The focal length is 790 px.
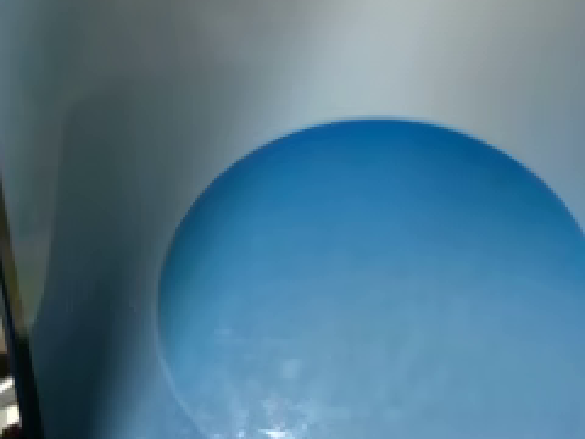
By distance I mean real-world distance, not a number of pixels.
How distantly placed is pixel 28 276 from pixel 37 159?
0.042ft

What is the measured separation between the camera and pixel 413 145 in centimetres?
7.0

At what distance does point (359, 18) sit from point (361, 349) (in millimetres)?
32

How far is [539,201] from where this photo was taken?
70 millimetres

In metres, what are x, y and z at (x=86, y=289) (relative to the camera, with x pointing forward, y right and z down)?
(0.081, -0.020, 0.007)

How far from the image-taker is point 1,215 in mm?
80

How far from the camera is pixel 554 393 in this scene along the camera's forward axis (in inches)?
3.04

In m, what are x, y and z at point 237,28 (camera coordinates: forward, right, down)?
(0.069, -0.004, -0.016)

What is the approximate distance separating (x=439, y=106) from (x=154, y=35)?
25 mm

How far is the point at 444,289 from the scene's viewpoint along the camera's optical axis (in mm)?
75

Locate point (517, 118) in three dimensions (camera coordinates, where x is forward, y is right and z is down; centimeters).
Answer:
(6.7, 2.0, -0.9)

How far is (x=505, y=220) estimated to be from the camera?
0.233 ft

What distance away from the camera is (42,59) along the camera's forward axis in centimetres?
7.3

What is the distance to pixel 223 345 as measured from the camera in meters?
0.081

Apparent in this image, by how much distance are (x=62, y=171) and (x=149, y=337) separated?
0.019 metres

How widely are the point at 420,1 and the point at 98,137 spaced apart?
32 millimetres

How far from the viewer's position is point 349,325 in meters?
0.078

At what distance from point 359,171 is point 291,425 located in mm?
29
